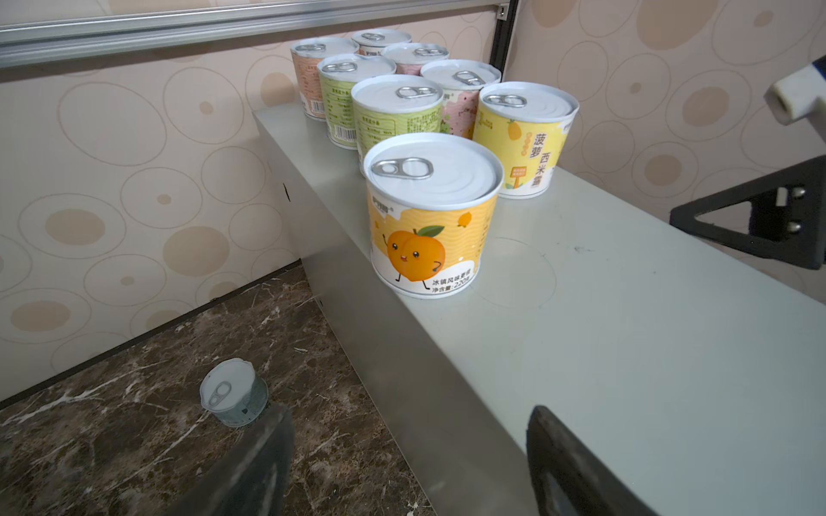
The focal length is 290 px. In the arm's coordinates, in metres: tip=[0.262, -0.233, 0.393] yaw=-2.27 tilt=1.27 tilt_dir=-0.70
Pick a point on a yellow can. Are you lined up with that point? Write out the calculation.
Yellow can: at (434, 176)
Going straight down, the gripper lands at: (406, 458)
Error right in the picture ~ 0.015 m
Error up in the picture ~ 0.105 m
Picture right, in the arm's axes = (cos(yaw), sin(yaw)) = (cos(-2.27), sin(-2.27)) = (-0.644, -0.765)
Picture up, in the arm's axes = (-sin(yaw), cos(yaw)) = (0.765, -0.644)
Move = error right * picture right + error up * picture up = 0.015 * (-0.644, -0.765) + 0.105 * (0.765, -0.644) = (0.071, -0.079) m
Target = tip + move = (0.262, -0.233) + (0.071, -0.079) = (0.333, -0.312) m
Distance to move = sqrt(0.071**2 + (-0.079)**2) = 0.106 m
Lined up (within 0.02 m)? 0.106 >= 0.02, so no
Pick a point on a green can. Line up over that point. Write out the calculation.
Green can: at (397, 102)
Going straight down, the gripper lands at: (406, 458)
Error right in the picture ~ -0.006 m
Error up in the picture ~ 0.205 m
Picture right, in the arm's axes = (cos(yaw), sin(yaw)) = (cos(-2.27), sin(-2.27)) = (-0.644, -0.765)
Picture up, in the arm's axes = (-sin(yaw), cos(yaw)) = (0.765, -0.644)
Move = error right * picture right + error up * picture up = -0.006 * (-0.644, -0.765) + 0.205 * (0.765, -0.644) = (0.161, -0.127) m
Target = tip + move = (0.262, -0.233) + (0.161, -0.127) = (0.423, -0.360) m
Distance to move = sqrt(0.161**2 + (-0.127)**2) = 0.205 m
Already lined up (within 0.02 m)? 0.205 >= 0.02, so no
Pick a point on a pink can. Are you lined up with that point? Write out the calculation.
Pink can: at (411, 56)
Going straight down, the gripper lands at: (406, 458)
Error right in the picture ~ 0.006 m
Error up in the picture ~ 0.327 m
Picture right, in the arm's axes = (cos(yaw), sin(yaw)) = (cos(-2.27), sin(-2.27)) = (-0.644, -0.765)
Picture up, in the arm's axes = (-sin(yaw), cos(yaw)) = (0.765, -0.644)
Move = error right * picture right + error up * picture up = 0.006 * (-0.644, -0.765) + 0.327 * (0.765, -0.644) = (0.246, -0.215) m
Target = tip + move = (0.262, -0.233) + (0.246, -0.215) = (0.508, -0.448) m
Distance to move = sqrt(0.246**2 + (-0.215)**2) = 0.327 m
Lined up (within 0.02 m)? 0.327 >= 0.02, so no
